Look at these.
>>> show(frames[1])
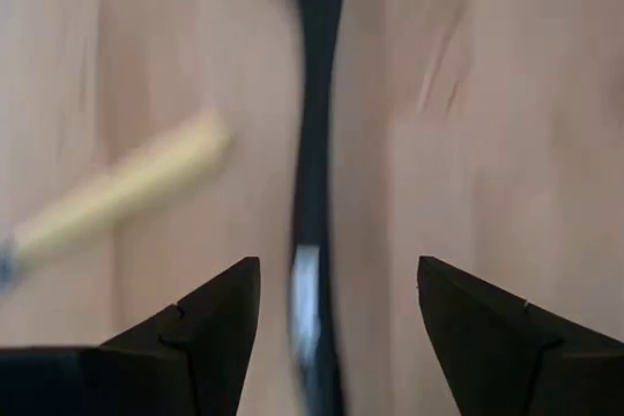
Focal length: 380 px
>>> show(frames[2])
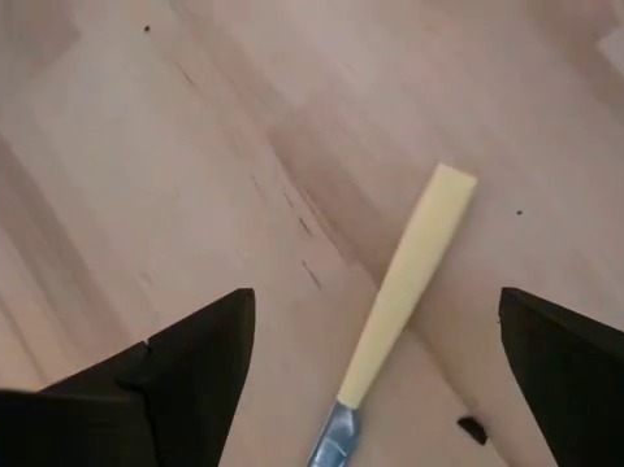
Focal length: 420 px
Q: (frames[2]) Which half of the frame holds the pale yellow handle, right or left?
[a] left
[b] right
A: b
